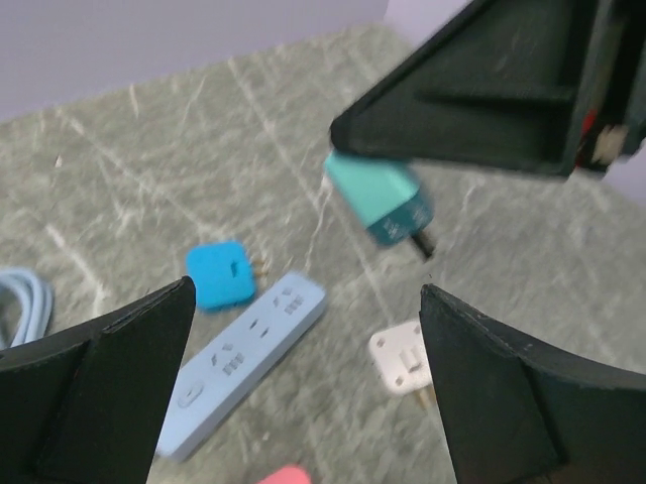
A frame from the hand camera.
- Using a camera frame where z increases straight out from the lens, is the z value of the teal plug at (x=382, y=191) larger than that of the pale blue power strip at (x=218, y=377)?
- No.
- From the camera's view, is it untrue that the teal plug at (x=382, y=191) is not to the right of the pale blue power strip?
- Yes.
- Would rotating the camera to the right push the blue plug at (x=218, y=267) further from the centre of view?
- Yes.
- Which side border of the image, right or left, has less space between it and the pale blue power strip?
- Left.
- Which side of the frame, right or left, would you cut away to lose the blue plug at (x=218, y=267) while keeping the teal plug at (x=382, y=191)?
- Left.
- Using a heat-style depth colormap where near is light and far is dark, would the pale blue power strip or the teal plug at (x=382, y=191) be the darker patch? Answer the pale blue power strip or the teal plug at (x=382, y=191).
- The pale blue power strip.
